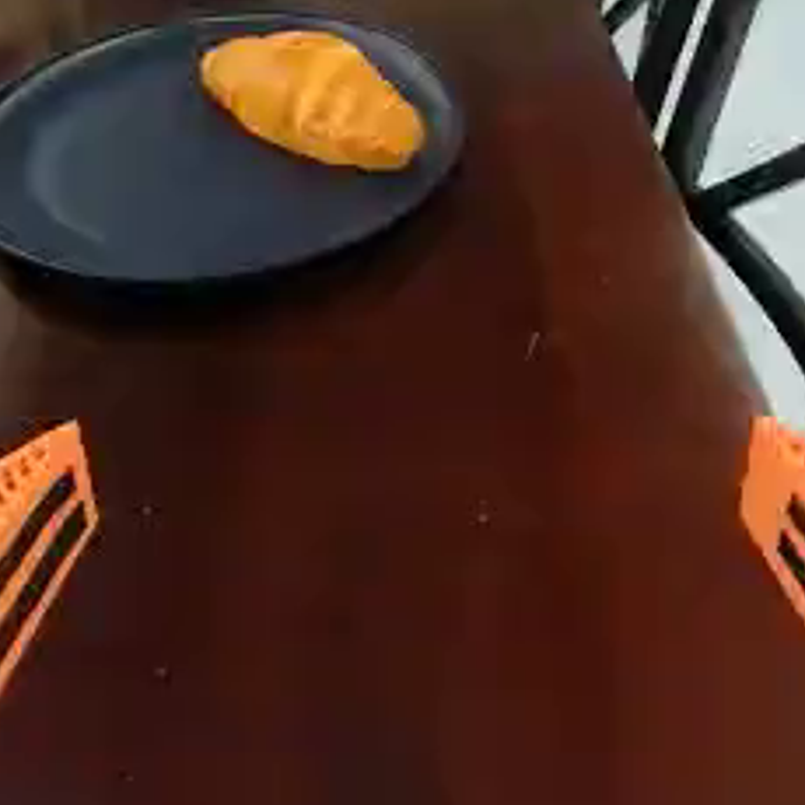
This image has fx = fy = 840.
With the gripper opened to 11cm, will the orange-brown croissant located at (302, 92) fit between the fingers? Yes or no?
Yes
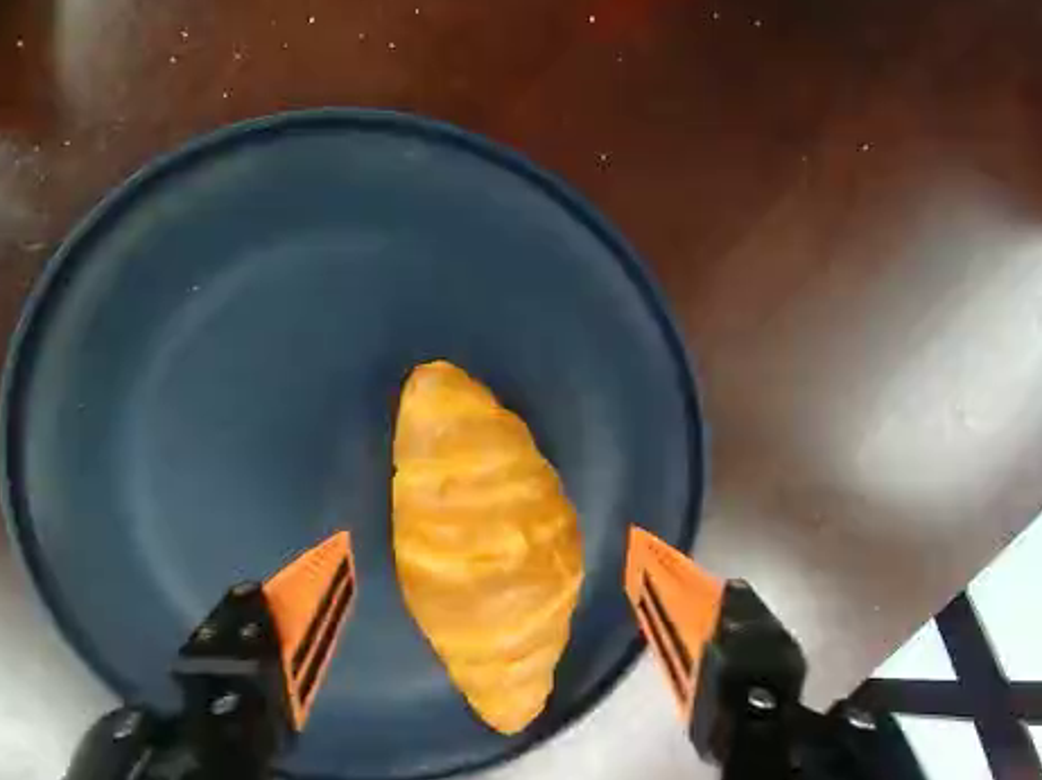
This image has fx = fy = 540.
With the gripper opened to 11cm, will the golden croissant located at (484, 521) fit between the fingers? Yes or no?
Yes
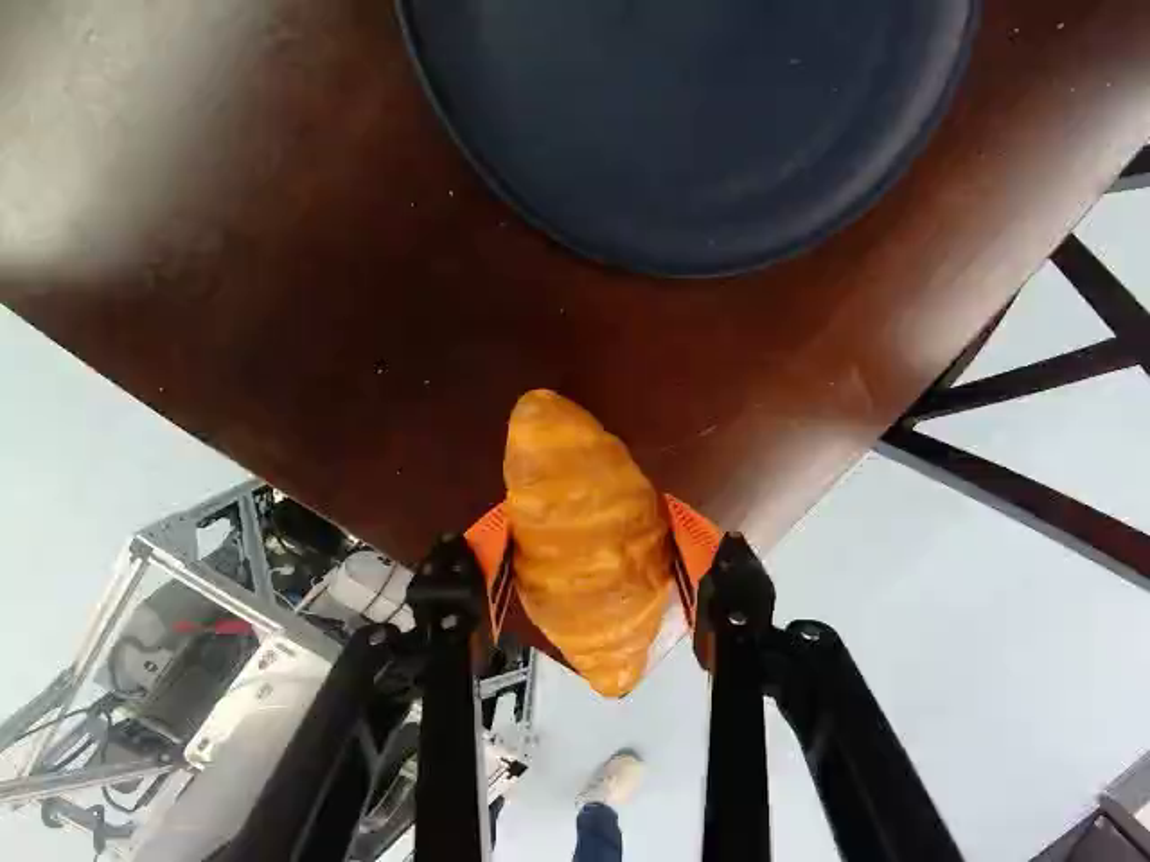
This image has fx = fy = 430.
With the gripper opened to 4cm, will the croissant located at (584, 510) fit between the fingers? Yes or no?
No
